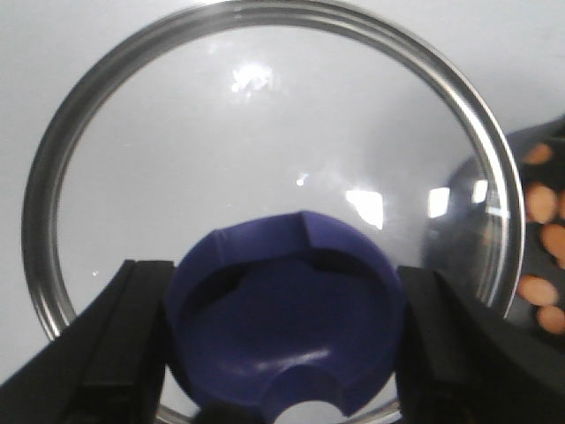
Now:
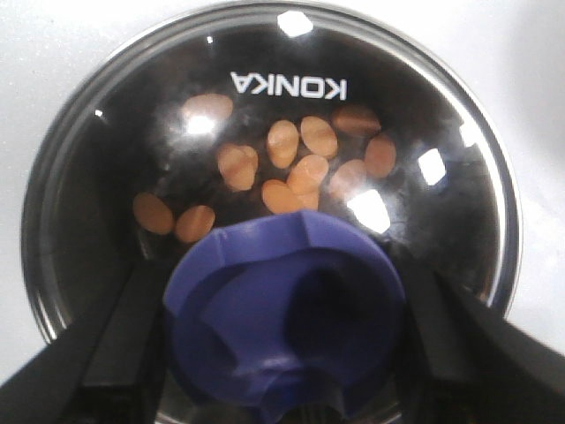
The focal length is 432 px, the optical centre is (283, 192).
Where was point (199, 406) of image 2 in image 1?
on the gripper
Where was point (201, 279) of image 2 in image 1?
moved
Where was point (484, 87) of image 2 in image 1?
out of view
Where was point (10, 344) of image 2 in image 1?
hidden
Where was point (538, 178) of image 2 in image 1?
out of view
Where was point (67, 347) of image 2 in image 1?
on the gripper
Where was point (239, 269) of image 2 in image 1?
moved
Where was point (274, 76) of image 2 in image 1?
out of view
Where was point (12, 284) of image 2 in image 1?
hidden
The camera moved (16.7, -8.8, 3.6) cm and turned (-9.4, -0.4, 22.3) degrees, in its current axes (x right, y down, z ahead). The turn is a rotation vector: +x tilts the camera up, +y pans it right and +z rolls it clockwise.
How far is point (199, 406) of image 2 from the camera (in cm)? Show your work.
Same point in image 1: it moves with the camera, so can't triangulate
Depth ≈ 9.2 cm
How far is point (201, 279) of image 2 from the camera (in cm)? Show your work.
Same point in image 1: it moved, so can't triangulate
Depth ≈ 8.9 cm
